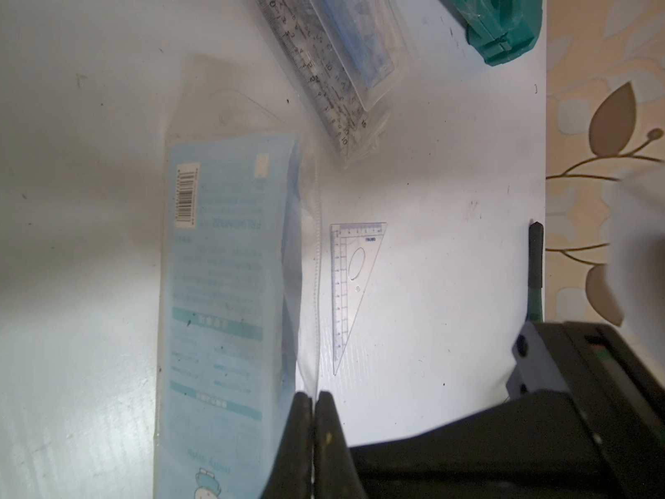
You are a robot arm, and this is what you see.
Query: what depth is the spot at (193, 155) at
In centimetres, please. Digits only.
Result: 14
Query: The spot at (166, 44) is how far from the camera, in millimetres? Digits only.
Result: 143
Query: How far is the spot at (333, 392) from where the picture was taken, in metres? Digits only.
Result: 0.23
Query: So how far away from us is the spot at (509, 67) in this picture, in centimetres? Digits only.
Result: 42
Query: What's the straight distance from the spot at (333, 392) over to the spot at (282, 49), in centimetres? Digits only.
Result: 25
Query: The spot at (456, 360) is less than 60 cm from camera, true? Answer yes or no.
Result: Yes
